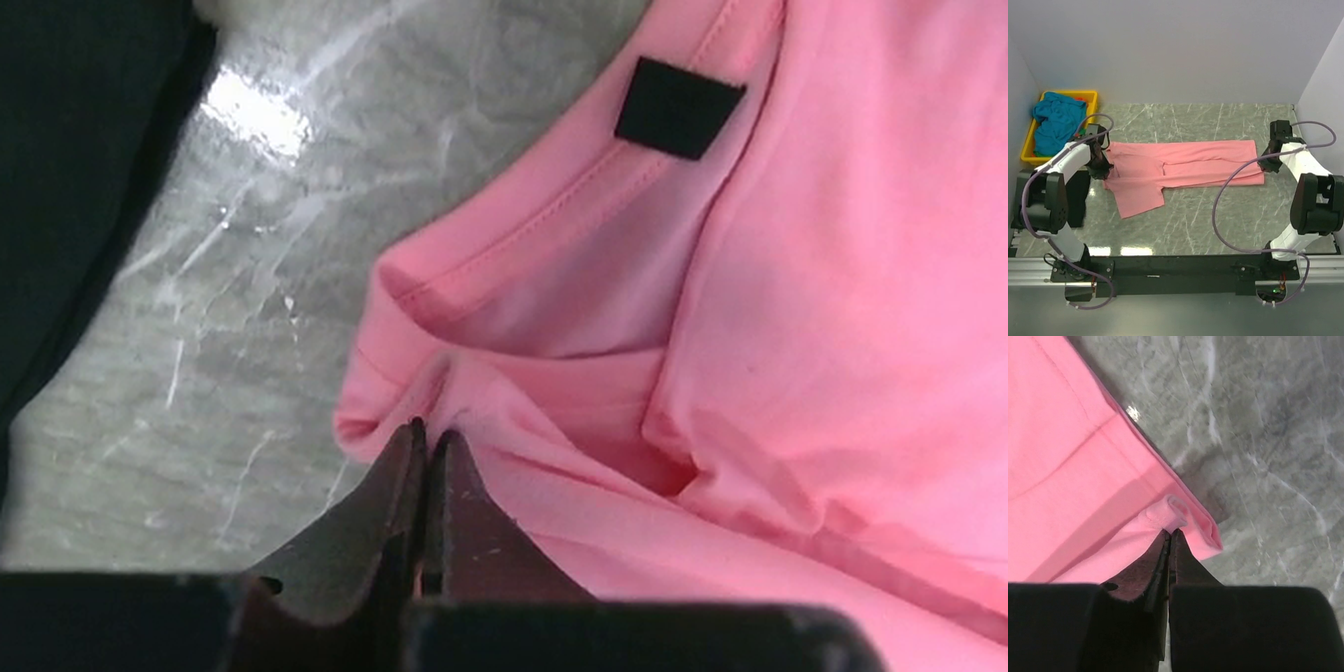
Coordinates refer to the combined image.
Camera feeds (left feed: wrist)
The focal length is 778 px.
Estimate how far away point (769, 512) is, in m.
0.207
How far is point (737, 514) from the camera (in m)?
0.206
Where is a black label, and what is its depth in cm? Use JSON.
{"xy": [676, 104], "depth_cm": 15.4}
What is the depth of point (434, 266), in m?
0.171
